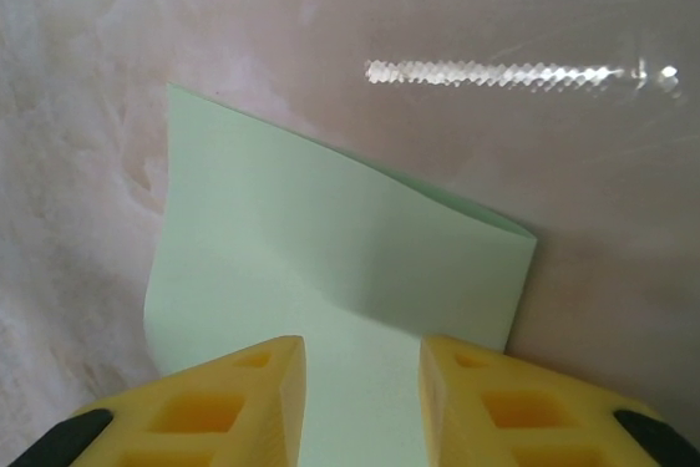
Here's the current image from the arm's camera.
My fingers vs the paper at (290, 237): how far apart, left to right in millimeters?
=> Left 16 mm
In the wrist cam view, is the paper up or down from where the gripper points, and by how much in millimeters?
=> Up 13 mm
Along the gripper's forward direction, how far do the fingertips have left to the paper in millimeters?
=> 23 mm
